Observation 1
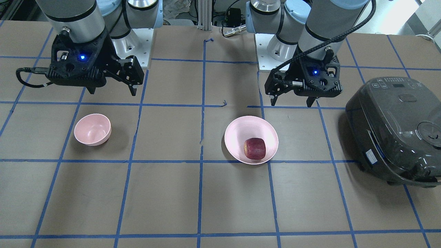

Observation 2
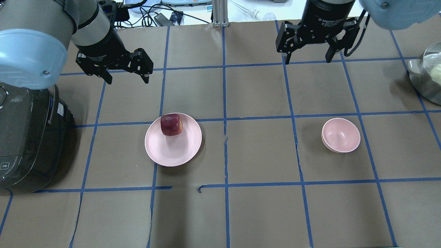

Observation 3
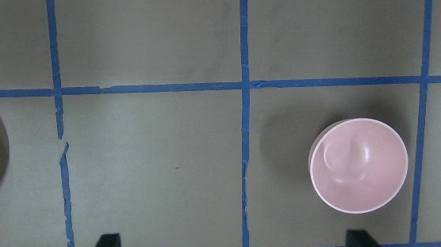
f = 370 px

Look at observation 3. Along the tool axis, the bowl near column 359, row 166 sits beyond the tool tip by 33.0 centimeters.
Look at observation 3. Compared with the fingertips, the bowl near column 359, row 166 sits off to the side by 19.2 centimeters right.
